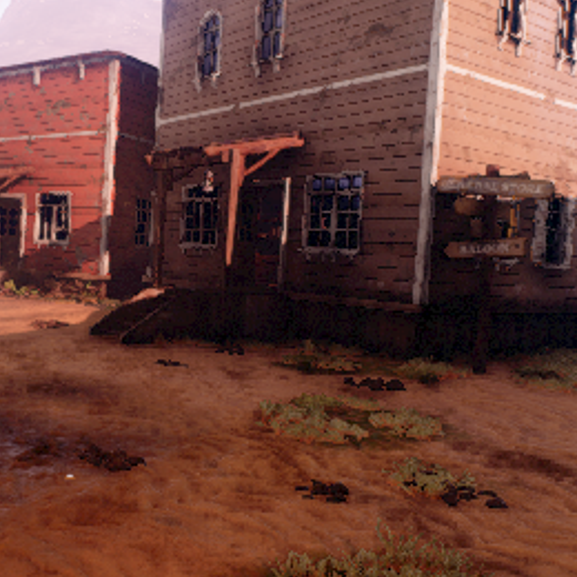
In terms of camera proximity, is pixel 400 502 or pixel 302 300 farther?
pixel 302 300

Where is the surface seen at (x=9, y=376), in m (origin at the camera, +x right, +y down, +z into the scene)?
(-3.55, 1.12, 8.52)

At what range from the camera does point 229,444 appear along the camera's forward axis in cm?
665

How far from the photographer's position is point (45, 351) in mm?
10814

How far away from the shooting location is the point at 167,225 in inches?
697

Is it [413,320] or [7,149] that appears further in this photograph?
[7,149]

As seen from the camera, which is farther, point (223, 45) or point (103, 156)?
point (103, 156)

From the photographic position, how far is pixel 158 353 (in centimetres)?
1162

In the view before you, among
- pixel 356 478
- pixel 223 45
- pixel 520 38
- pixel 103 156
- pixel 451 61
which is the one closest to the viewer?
pixel 356 478

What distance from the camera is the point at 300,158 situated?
1462 cm

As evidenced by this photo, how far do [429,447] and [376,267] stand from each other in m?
6.23

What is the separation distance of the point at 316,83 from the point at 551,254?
5.90 metres

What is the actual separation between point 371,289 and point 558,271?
456 cm

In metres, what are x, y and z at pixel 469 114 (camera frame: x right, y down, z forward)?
(2.95, -3.03, 13.28)

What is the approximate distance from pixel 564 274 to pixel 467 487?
10897 mm

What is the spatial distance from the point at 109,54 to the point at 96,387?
1305 centimetres

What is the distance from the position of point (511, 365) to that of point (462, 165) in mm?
3516

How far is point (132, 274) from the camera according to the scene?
66.9ft

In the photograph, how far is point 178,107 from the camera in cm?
1746

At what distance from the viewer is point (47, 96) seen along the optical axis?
20.0 metres

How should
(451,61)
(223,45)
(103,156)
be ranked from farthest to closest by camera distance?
(103,156), (223,45), (451,61)

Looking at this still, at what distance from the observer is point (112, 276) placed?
63.5ft

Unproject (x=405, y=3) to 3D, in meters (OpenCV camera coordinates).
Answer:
(1.87, -4.95, 13.01)
